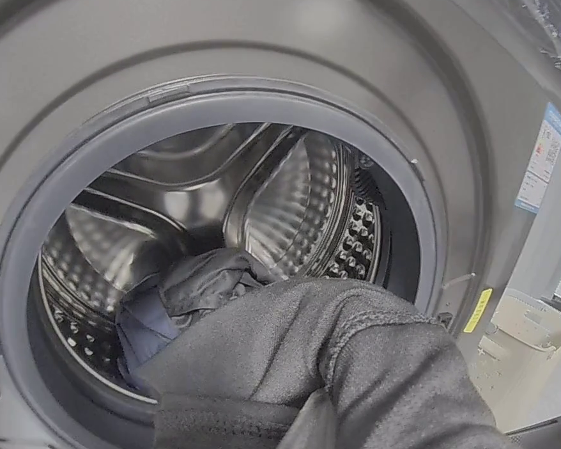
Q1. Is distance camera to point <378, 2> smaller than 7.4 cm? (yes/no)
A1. no

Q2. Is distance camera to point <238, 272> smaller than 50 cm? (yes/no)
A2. yes

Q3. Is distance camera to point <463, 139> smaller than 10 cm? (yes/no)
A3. no

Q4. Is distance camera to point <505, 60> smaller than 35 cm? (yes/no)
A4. yes

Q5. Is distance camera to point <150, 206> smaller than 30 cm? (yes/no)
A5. no

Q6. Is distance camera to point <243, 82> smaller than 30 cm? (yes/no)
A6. yes

